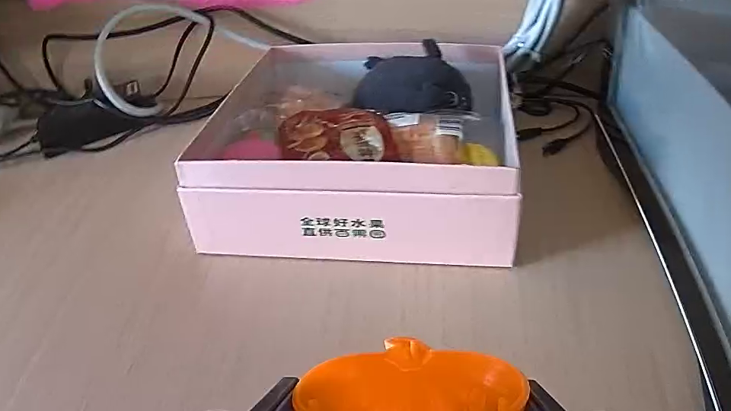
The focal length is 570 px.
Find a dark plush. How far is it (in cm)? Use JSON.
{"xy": [410, 81], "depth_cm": 39.4}
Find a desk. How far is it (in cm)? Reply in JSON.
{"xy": [55, 320], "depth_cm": 30.6}
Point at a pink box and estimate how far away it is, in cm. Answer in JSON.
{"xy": [352, 218], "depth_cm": 31.8}
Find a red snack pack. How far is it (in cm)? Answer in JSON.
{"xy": [338, 135], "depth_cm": 36.1}
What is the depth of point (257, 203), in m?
0.318
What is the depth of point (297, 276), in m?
0.334
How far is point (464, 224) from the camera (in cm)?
31.5
